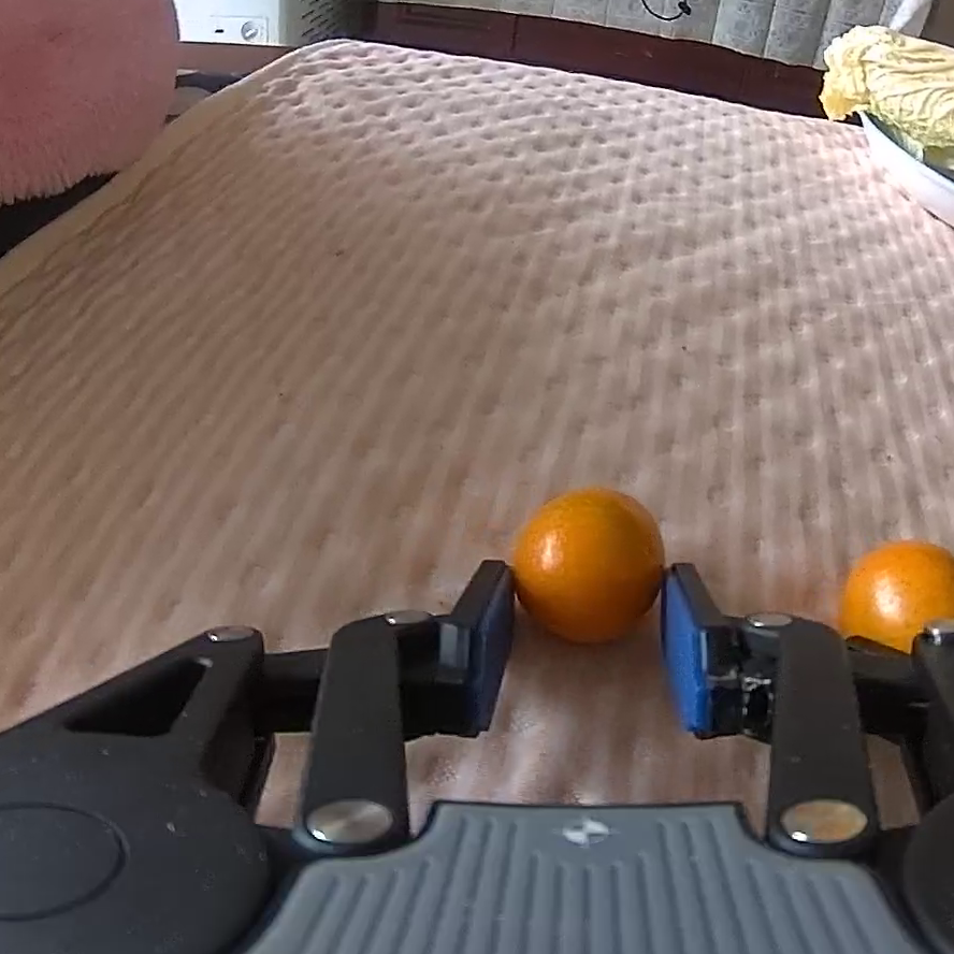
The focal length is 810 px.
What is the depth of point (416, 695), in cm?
10.3
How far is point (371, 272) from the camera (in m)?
0.27
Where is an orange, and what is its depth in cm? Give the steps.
Location: (588, 558)
Opposite edges: (543, 627), (634, 499)
Apparent span = √((634 - 543)² + (627 - 499)²) = 157 px
Physical span ≈ 3.1 cm
Distance = focal length · physical span / apparent span = 810 · 3.1 / 157 = 16.0 cm
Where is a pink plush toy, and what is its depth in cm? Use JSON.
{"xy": [44, 0], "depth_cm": 20.8}
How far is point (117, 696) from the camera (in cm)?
7.9
